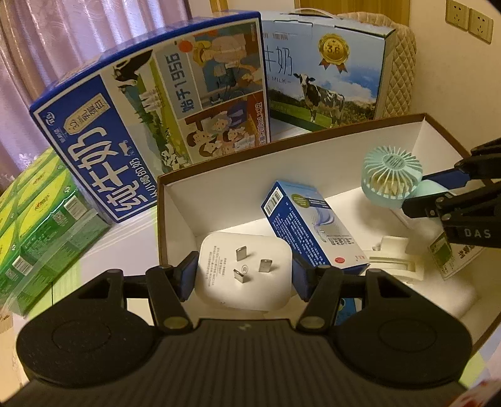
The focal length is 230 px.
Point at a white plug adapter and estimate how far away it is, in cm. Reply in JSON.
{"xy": [219, 287], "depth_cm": 12.6}
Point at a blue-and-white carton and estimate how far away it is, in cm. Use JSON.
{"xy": [178, 96], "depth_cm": 24.1}
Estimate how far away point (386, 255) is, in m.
0.214
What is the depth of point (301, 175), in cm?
25.7
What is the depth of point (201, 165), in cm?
21.4
